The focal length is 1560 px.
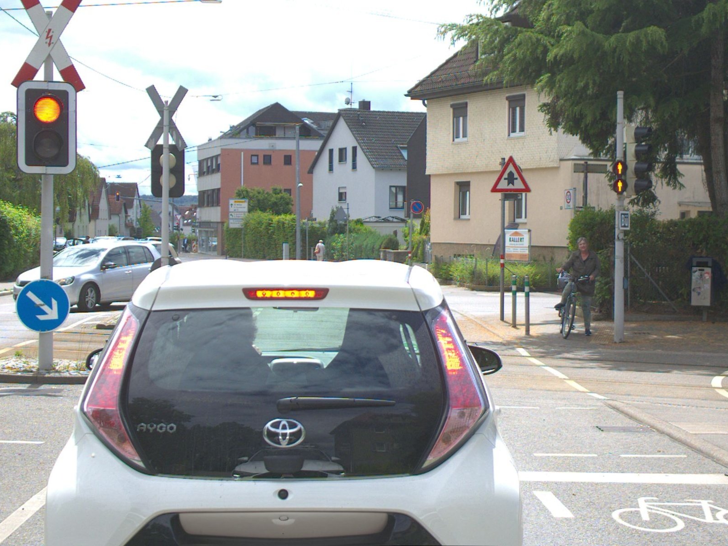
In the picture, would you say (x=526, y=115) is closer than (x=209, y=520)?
No

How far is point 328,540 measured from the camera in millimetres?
5168

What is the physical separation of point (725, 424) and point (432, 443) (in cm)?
988

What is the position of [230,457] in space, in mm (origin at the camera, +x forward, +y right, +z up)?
(5053, -432, -594)

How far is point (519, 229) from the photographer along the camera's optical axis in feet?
168

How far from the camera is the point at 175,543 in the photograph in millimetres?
4931

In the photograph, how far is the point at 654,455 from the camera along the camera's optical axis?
1224 centimetres

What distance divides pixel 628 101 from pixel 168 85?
891 centimetres

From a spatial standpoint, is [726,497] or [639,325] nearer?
[726,497]

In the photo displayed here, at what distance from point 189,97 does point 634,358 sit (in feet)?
35.9

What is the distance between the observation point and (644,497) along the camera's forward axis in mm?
9939

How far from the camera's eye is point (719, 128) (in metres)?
31.6

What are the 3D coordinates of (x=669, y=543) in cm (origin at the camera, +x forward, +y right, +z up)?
(833, 163, -143)

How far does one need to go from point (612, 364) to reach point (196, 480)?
59.0 feet

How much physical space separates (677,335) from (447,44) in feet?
21.2

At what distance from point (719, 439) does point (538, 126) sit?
130ft

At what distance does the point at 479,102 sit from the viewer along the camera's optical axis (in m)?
56.0

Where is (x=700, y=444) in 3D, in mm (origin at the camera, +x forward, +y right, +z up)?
(12752, 2742, -1387)

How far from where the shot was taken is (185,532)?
200 inches

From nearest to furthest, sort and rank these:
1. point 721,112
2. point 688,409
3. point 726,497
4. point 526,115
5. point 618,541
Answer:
point 618,541, point 726,497, point 688,409, point 721,112, point 526,115

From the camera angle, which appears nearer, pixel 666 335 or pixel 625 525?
pixel 625 525

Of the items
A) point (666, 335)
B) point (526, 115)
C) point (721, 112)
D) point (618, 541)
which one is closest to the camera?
point (618, 541)

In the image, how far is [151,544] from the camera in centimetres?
505
